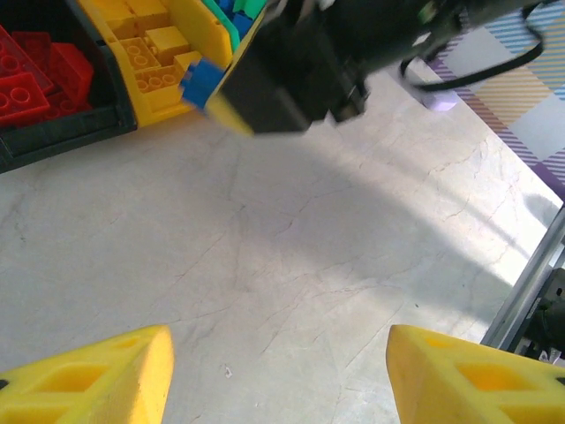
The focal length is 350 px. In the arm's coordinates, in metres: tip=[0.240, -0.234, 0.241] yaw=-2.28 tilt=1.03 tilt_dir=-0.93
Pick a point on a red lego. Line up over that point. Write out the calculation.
Red lego: at (71, 71)
Spot straight below the gripper: (185, 393)
Error right in the picture ≈ -0.139 m
Error up in the picture ≈ 0.251 m
Picture right, in the arm's axes = (cos(yaw), sin(yaw)) = (cos(-2.28), sin(-2.28)) = (-0.651, -0.759)
Picture up, in the arm's axes = (-sin(yaw), cos(yaw)) = (0.759, -0.651)
Move = error right * picture right + error up * picture up = -0.139 * (-0.651, -0.759) + 0.251 * (0.759, -0.651) = (0.281, -0.058) m
Target = tip + move = (0.240, -0.234) + (0.281, -0.058) = (0.521, -0.292) m
Distance to move = sqrt(0.281^2 + (-0.058)^2) = 0.287 m
Already lined up (within 0.02 m)? 0.287 >= 0.02, so no
